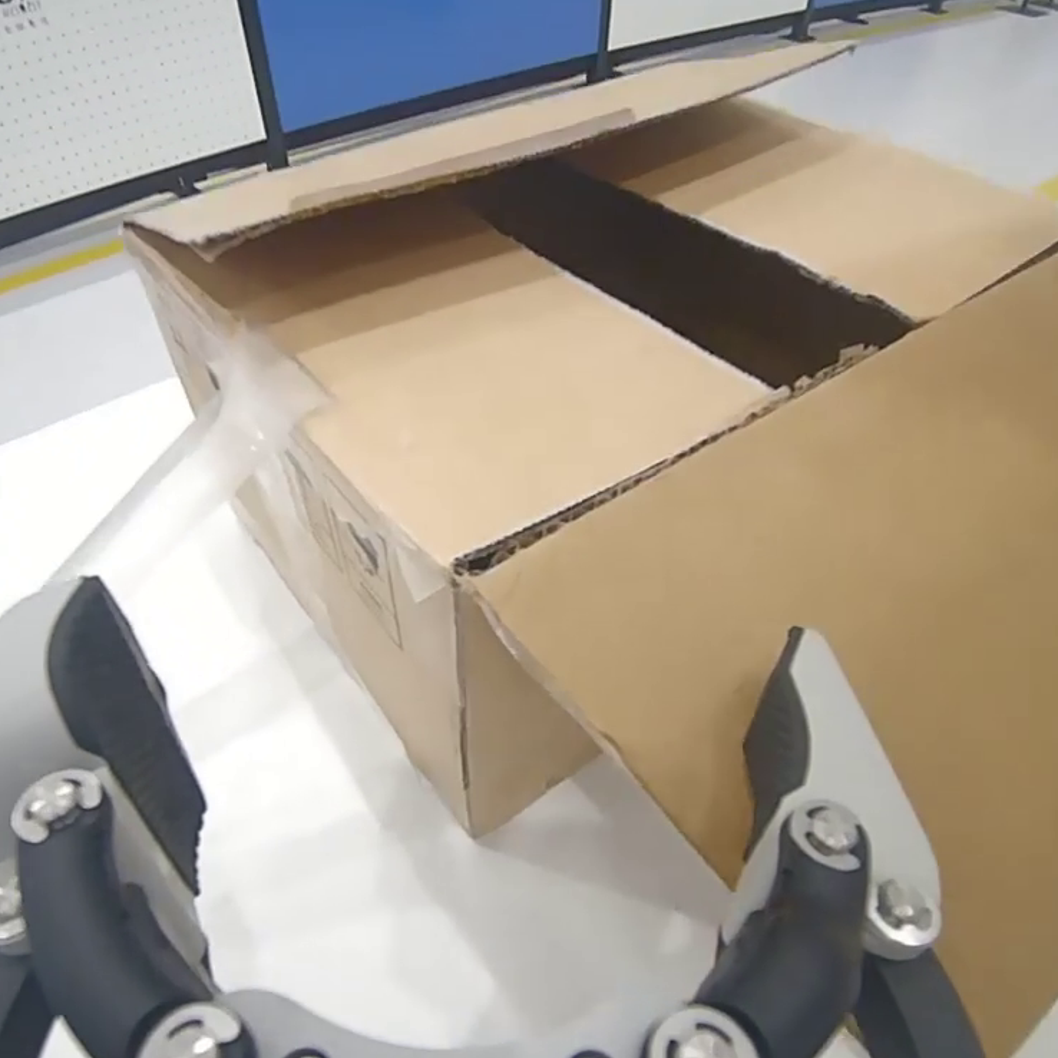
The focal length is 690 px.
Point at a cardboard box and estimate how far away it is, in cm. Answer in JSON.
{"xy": [678, 389], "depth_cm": 19.6}
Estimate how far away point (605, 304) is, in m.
0.23
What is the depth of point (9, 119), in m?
1.74
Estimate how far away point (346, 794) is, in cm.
28.9
